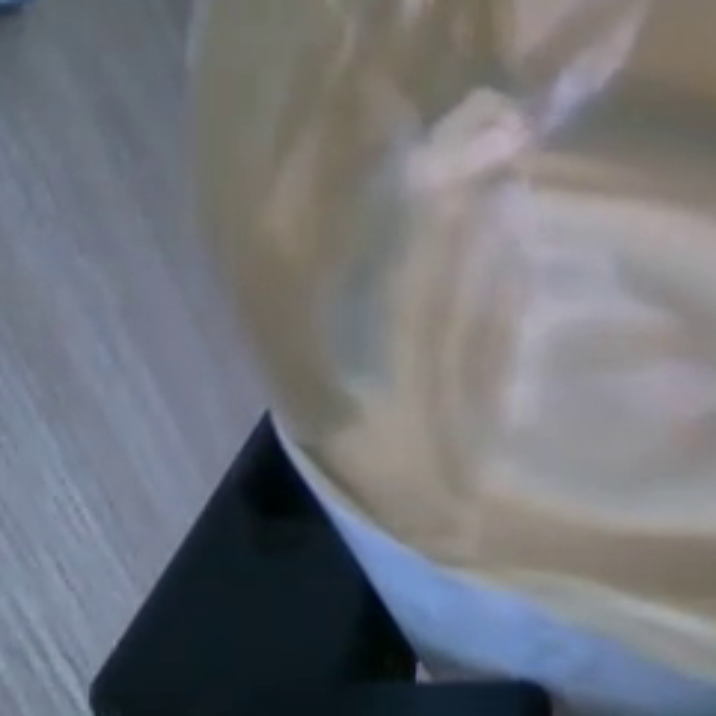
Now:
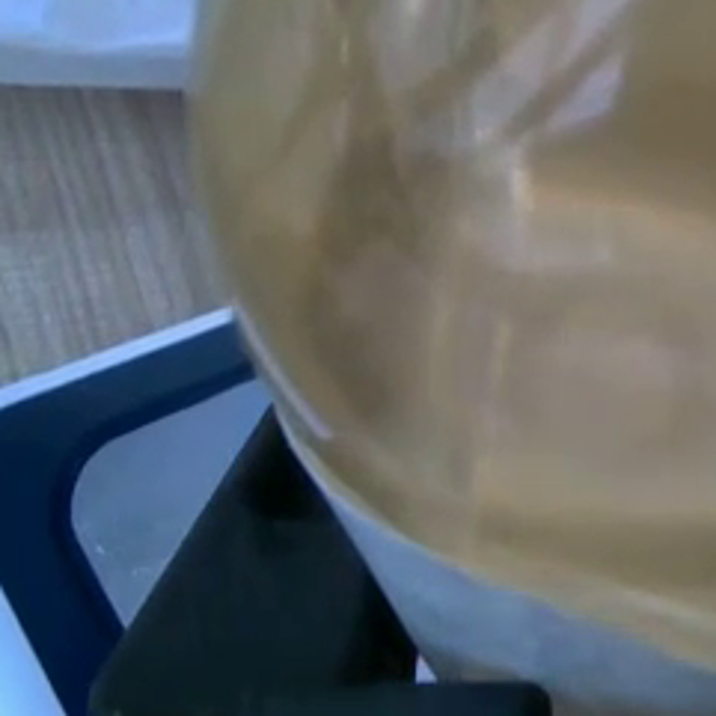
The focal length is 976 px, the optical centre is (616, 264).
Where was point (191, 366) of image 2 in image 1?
out of view
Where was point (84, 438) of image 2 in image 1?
out of view
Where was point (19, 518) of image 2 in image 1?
out of view
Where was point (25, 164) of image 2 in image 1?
out of view
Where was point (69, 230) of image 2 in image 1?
out of view
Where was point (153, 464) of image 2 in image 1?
out of view
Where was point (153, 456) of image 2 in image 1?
out of view
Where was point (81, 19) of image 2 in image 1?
out of view
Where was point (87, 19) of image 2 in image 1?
out of view
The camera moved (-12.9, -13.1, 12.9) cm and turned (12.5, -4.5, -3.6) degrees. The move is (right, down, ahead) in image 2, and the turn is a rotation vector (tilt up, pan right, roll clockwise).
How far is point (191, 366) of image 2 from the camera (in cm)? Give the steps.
Same point in image 1: out of view, so can't triangulate
Estimated depth ~ 16.7 cm
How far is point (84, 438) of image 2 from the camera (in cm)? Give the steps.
Same point in image 1: out of view, so can't triangulate
Estimated depth ~ 15.1 cm
